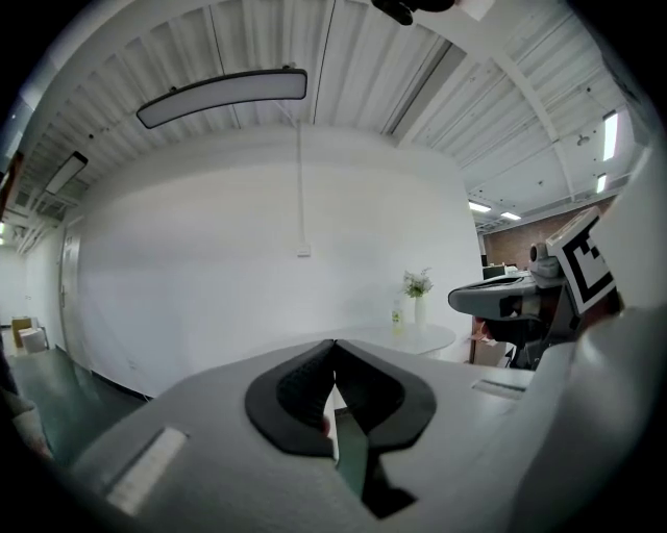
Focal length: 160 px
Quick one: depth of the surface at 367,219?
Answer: Around 1202 millimetres.
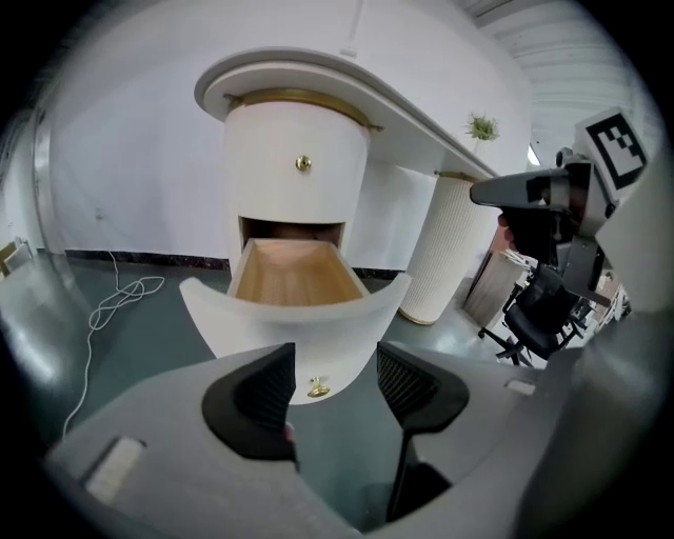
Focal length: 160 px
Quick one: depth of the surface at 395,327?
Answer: Around 734 millimetres.
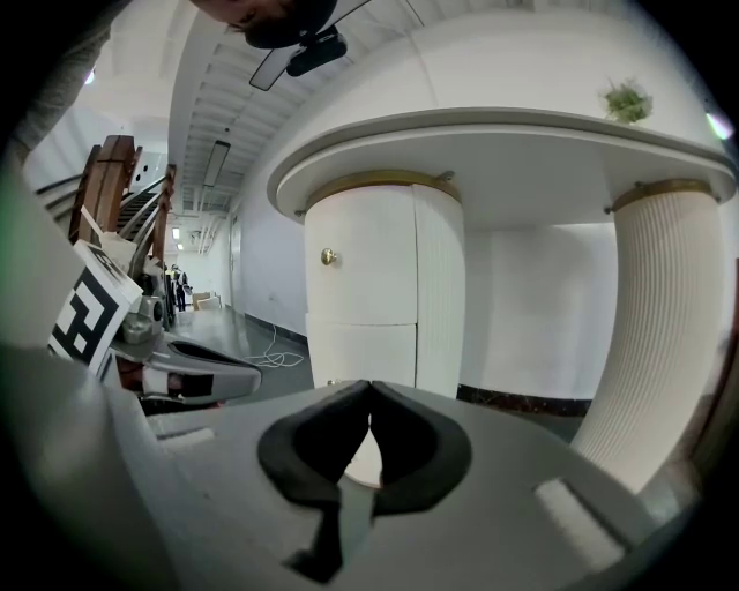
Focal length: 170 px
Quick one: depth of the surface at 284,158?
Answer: Around 220 millimetres.
